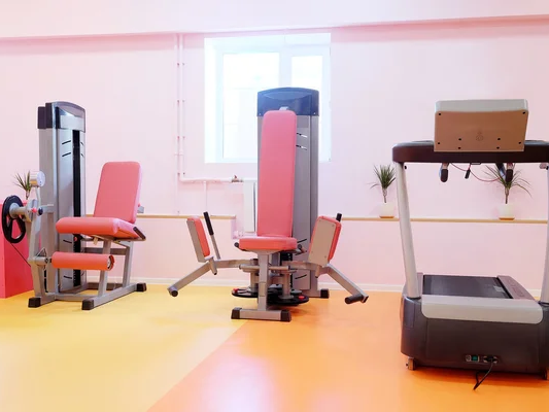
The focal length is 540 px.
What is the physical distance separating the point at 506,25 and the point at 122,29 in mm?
3709

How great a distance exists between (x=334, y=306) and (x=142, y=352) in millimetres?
1758

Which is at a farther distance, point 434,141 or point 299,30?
point 299,30

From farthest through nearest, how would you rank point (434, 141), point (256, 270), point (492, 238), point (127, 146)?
point (127, 146)
point (492, 238)
point (256, 270)
point (434, 141)

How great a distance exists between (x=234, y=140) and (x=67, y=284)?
2195 millimetres

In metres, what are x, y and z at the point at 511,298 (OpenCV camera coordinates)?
(1.26, 0.49, 2.86)

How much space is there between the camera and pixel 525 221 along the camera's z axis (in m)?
4.70

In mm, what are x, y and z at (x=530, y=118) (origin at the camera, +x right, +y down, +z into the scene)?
(2351, -798, 4916)

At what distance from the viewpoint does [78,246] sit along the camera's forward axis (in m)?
4.70

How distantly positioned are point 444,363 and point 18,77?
5.24 meters

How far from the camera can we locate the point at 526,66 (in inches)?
193

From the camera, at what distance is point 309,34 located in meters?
5.35

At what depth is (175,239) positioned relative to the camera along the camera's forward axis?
17.1 feet

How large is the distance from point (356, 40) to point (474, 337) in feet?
11.4

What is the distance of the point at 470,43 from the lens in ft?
16.4

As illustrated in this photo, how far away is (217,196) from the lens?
5.42 m

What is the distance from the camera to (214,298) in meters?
4.56

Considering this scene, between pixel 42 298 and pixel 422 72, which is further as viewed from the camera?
pixel 422 72

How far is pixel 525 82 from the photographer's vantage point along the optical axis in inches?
193

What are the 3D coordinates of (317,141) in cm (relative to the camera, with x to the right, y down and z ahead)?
(36, -54, 449)

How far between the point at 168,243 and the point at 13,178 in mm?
1935

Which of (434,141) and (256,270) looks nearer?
(434,141)

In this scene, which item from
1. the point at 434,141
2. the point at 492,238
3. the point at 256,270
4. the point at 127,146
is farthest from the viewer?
the point at 127,146
